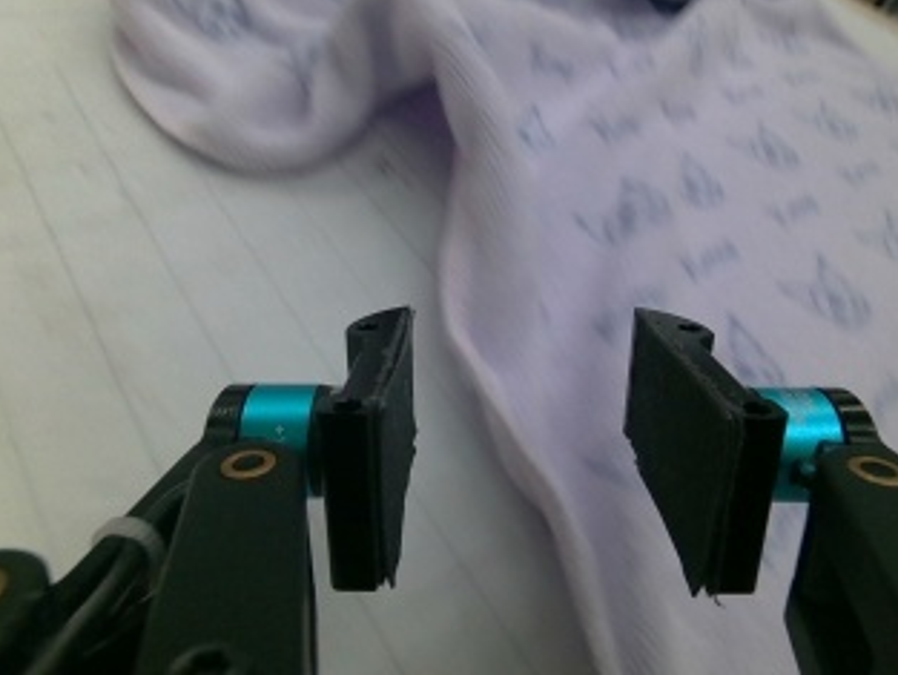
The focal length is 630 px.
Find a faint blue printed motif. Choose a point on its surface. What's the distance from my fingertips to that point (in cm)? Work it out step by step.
Where the fingertips would meet: pixel (515, 371), depth ≈ 11.4 cm
Faint blue printed motif: pixel (827, 294), depth ≈ 20.1 cm
Ahead = object depth - fingertip depth = 20.1 - 11.4 = 8.7 cm
Right of the fingertips ≈ 10.9 cm
Down from the fingertips ≈ -1.9 cm
Straight-line distance = √(ahead² + right² + down²) = √(8.7² + 10.9² + (-1.9)²) = 14.1 cm
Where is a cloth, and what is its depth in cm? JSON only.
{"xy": [712, 176], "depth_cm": 23.0}
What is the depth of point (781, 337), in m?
0.182
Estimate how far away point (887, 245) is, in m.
0.229
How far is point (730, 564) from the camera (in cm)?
7.4
